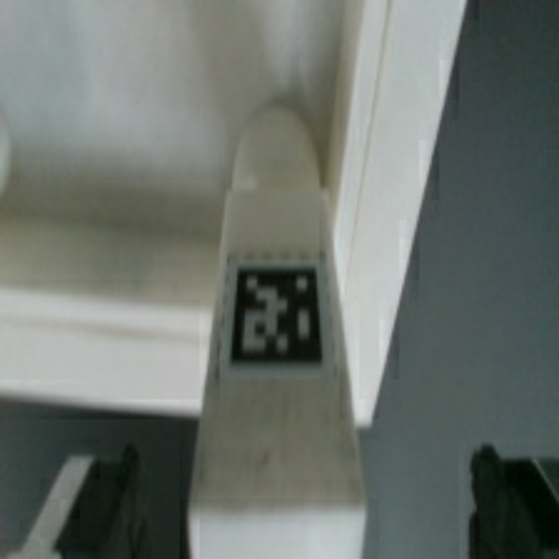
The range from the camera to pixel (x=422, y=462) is 226 millimetres.
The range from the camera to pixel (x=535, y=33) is 143 millimetres.
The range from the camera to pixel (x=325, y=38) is 139 millimetres.
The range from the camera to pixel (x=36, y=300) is 143 millimetres.
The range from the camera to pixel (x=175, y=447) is 215 millimetres.
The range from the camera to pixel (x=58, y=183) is 155 millimetres.
